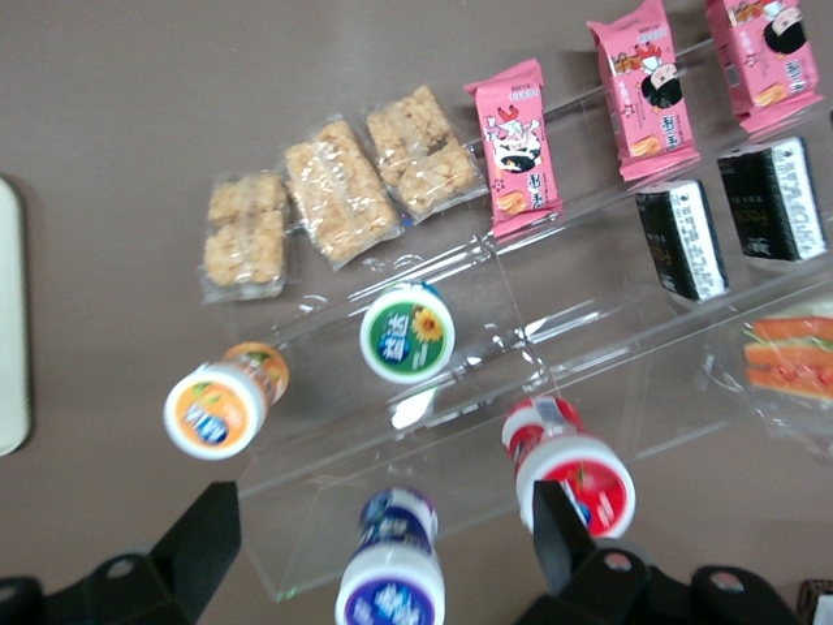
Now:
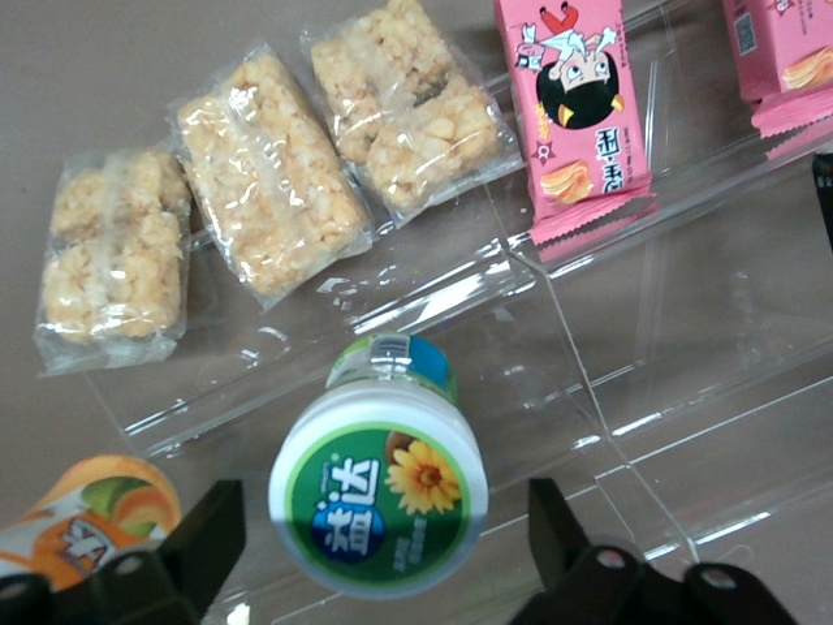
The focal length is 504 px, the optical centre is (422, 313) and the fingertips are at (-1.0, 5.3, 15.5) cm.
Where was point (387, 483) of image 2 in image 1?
[411, 327]
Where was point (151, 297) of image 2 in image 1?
[270, 259]
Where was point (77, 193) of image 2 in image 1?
[223, 197]
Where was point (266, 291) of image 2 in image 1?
[336, 258]
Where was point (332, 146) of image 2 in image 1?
[378, 175]
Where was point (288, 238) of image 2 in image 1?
[351, 228]
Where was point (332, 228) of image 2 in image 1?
[377, 223]
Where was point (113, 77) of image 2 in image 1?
[244, 127]
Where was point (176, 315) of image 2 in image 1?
[281, 271]
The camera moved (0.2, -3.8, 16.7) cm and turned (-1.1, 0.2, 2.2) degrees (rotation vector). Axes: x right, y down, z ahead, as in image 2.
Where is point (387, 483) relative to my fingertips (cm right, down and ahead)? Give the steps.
In image 1: (411, 327)
Lens distortion: small
With the camera's turn undone = (411, 327) rotated by (1.1, -0.2, -2.2) degrees = (410, 318)
Parallax in y = 318 - 483 = -165 px
Pixels from centre = 318 - 313 = 5 px
Depth = (focal length * move down - pixels from centre * move ahead) / parallax = (504 * (-3.8) - 5 * 16.7) / (-165) = (-1915.2 - 83.5) / (-165) = -1998.7 / (-165) = 12.1 cm
Right of the camera = (x - centre x) * depth / focal length = (387 - 422) * 12.1 / 504 = -0.8 cm
Down from the camera = (y - centre y) * depth / focal length = (483 - 313) * 12.1 / 504 = 4.1 cm
Offset = (right, down, depth) - fingertips = (-0.8, 4.1, 12.1) - (-1.0, 5.3, 15.5) = (0.2, -1.2, -3.4) cm
Between the fingers? maybe
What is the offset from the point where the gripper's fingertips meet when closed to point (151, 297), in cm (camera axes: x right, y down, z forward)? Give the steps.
In image 1: (270, 259)
Lens distortion: small
With the camera's turn undone = (270, 259) rotated by (1.1, -0.2, -2.2) degrees = (266, 255)
Parallax in x = 266 - 151 = 115 px
Pixels from centre = 266 - 422 = -156 px
Depth = (focal length * move right - pixels from centre * move ahead) / parallax = (504 * 0.2 - (-156) * 16.7) / 115 = (100.8 - (-2605.2)) / 115 = 2706 / 115 = 23.5 cm
Right of the camera = (x - centre x) * depth / focal length = (151 - 422) * 23.5 / 504 = -12.6 cm
Down from the camera = (y - centre y) * depth / focal length = (297 - 313) * 23.5 / 504 = -0.7 cm
Offset = (right, down, depth) - fingertips = (-12.6, -0.7, 23.5) - (-1.0, 5.3, 15.5) = (-11.6, -6.0, 8.0) cm
Between the fingers? no
